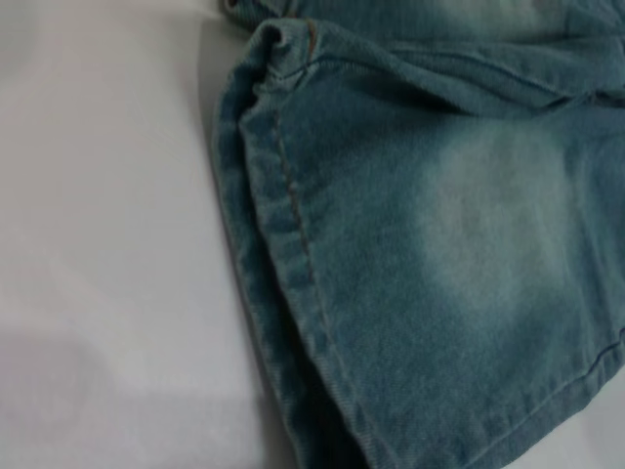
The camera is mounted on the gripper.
[request] Report the depth value at the spot at pixel [102, 91].
[reply] approximately 13.6 cm
[request] Give the depth of the table seen at [98, 195] relative to the camera.
[reply] approximately 13.2 cm
[request] Quick one: depth of the spot at pixel [347, 25]?
[reply] approximately 20.3 cm
[request] What's the camera depth reading for the spot at pixel [111, 353]?
[reply] approximately 12.8 cm
[request] Which is farther from the spot the photo was taken from, the spot at pixel [84, 367] or the spot at pixel [562, 45]?
[reply] the spot at pixel [562, 45]
